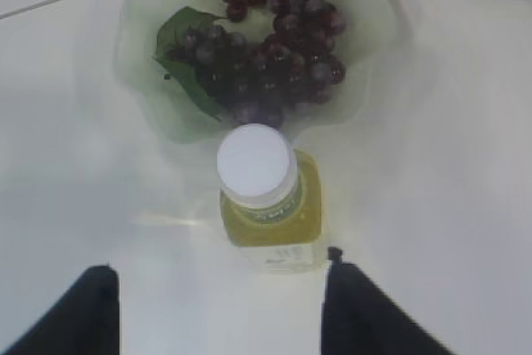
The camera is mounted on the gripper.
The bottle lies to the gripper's right.
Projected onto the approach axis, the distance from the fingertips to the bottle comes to 178 millimeters.
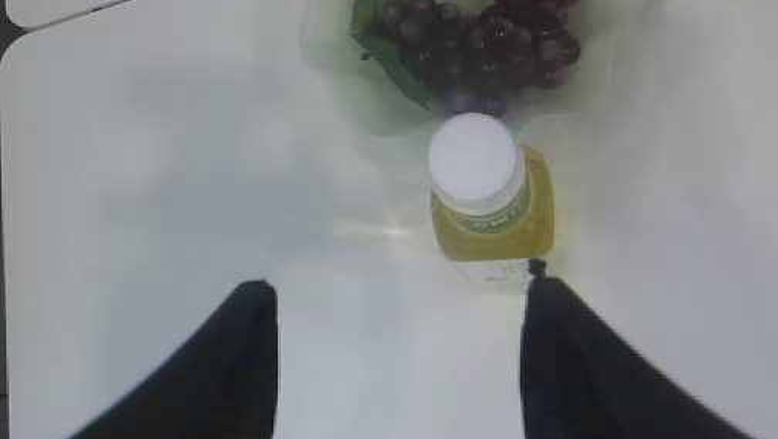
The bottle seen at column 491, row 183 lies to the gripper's right.
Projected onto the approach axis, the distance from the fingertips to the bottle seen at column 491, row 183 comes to 177 millimeters.
